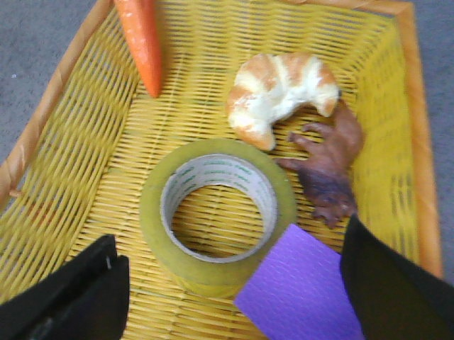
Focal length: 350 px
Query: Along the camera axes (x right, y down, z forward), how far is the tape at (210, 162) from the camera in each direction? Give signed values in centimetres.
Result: (-1.1, 0.1, 27.2)
